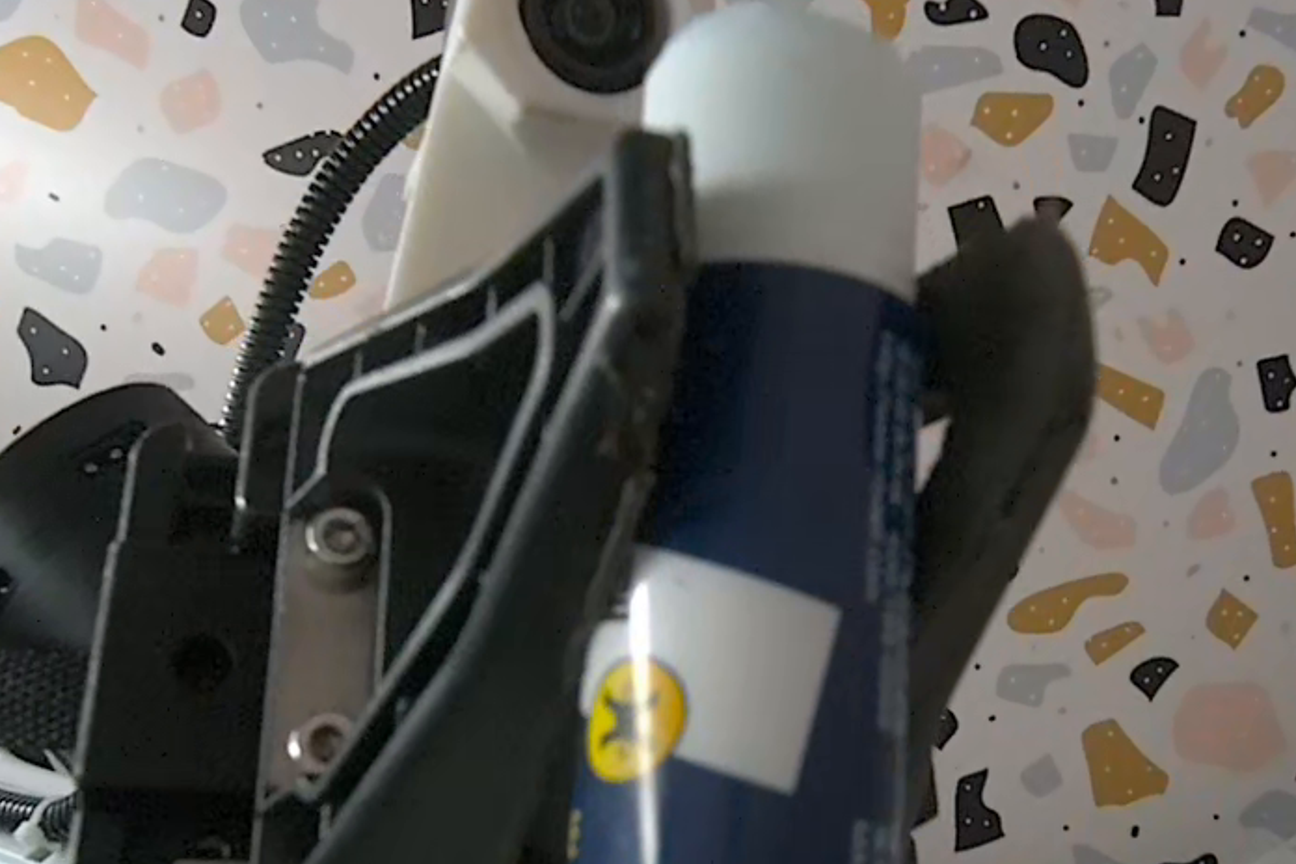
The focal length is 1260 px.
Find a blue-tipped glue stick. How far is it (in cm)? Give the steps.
Pixel: (736, 820)
Edges: (584, 699), (904, 717)
Apparent size = sqrt((904 - 584)**2 + (717 - 699)**2) = 321 px
Physical size ~ 2.3 cm
Distance = focal length * physical size / apparent size = 1260 * 2.3 / 321 = 9.0 cm
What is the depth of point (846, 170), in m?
0.094
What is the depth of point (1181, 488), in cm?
67.9
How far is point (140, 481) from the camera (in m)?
0.150
